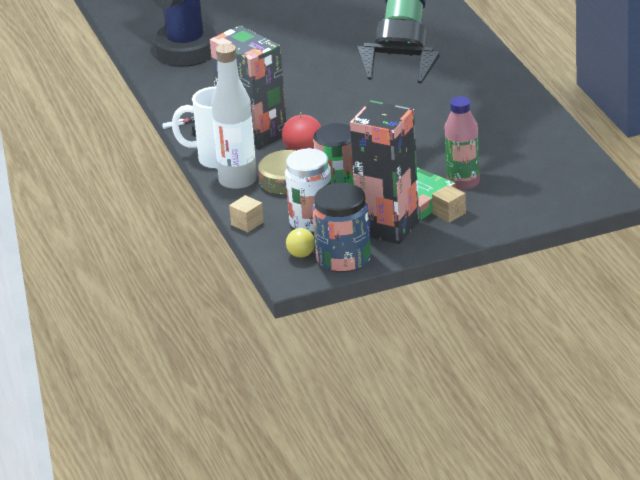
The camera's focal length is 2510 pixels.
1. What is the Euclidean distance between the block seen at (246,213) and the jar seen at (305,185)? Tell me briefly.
Close to 0.11 m.
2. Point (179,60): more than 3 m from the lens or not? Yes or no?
yes
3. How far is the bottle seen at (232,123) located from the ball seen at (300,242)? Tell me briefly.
Approximately 0.25 m.
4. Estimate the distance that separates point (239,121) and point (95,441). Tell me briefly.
That's roughly 1.25 m.
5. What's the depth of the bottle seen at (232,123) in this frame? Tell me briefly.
The depth is 3.83 m.
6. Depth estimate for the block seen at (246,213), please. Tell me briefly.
About 3.77 m from the camera.
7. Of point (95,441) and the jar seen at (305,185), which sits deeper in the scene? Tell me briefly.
My answer is point (95,441).
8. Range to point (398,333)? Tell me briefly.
It's about 5.15 m away.
